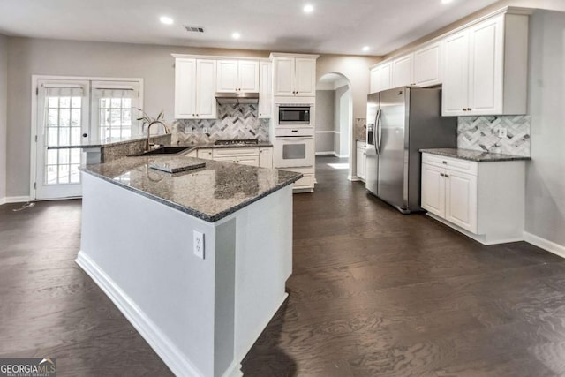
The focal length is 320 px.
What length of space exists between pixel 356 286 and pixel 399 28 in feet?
13.4

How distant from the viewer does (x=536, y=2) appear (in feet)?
10.6

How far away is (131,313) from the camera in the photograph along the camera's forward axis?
1.99 m

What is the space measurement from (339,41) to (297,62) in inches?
30.5

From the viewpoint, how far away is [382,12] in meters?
4.10

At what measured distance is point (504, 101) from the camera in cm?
328

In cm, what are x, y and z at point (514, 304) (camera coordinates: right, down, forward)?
(160, 80, 219)

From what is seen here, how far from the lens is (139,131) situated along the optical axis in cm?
566

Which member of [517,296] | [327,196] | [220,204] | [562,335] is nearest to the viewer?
[220,204]

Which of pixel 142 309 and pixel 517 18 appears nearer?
pixel 142 309

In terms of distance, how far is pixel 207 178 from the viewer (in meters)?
2.06

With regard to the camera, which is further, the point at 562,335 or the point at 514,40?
the point at 514,40

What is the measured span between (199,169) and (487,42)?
10.9 feet

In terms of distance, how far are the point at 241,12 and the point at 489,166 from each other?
3444 millimetres

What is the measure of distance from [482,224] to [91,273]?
12.3 feet

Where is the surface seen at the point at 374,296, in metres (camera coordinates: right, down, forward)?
(0.67, 0.79, 2.32)

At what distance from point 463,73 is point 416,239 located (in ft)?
6.78

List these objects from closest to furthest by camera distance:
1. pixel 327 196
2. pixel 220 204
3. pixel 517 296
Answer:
pixel 220 204, pixel 517 296, pixel 327 196

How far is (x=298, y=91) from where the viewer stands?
5.62m

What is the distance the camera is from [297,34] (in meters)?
5.04

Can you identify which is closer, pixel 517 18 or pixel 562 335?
pixel 562 335

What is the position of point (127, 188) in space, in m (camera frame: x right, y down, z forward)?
(-0.90, 0.00, 1.85)

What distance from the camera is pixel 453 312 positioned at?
2104 mm
